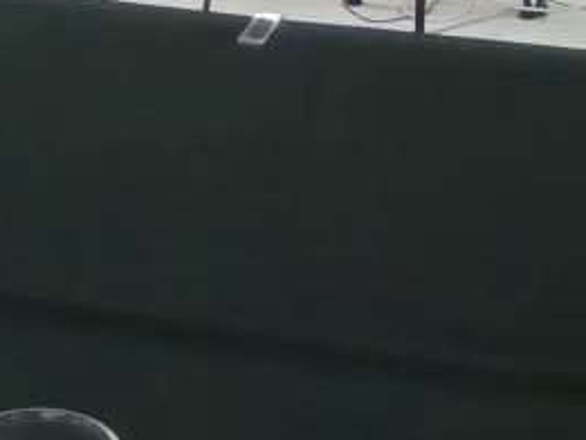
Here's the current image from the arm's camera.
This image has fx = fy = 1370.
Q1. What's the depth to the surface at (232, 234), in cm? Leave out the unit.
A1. 70.7

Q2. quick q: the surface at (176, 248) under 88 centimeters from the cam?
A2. Yes.

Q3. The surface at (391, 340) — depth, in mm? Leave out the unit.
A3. 632

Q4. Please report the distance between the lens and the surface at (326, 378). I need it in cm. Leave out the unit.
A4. 61.0

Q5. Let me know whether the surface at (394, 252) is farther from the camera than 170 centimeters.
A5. No.

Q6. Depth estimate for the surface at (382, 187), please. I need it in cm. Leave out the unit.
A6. 74.4

